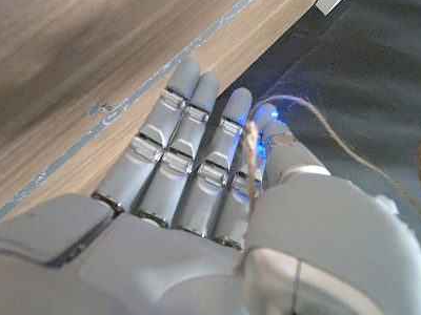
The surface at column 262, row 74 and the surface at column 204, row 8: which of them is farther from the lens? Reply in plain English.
Looks like the surface at column 262, row 74.
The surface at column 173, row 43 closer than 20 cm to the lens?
no
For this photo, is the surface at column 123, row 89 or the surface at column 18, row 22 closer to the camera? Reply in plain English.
That would be the surface at column 18, row 22.
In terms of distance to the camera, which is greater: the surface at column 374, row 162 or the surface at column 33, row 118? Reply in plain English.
The surface at column 374, row 162 is farther.
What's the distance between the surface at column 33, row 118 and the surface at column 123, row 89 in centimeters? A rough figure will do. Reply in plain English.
About 9 cm, straight-line.
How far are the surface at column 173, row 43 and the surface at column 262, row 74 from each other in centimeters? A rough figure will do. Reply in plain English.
Estimated: 42 cm.
